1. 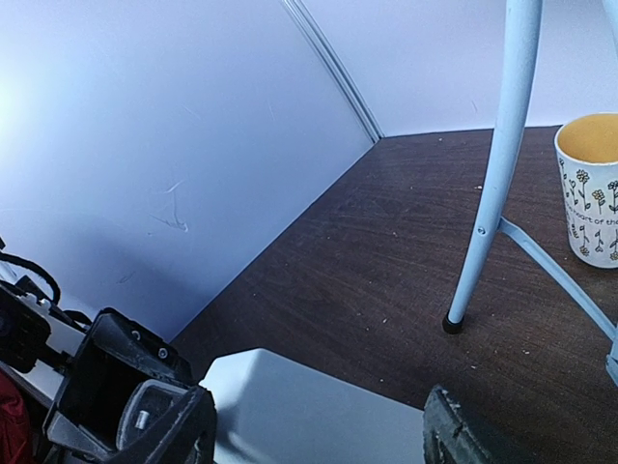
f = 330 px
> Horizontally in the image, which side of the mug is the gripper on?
Left
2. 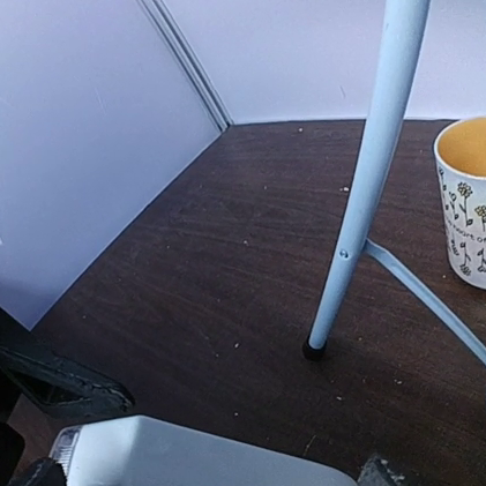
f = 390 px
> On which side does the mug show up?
Right
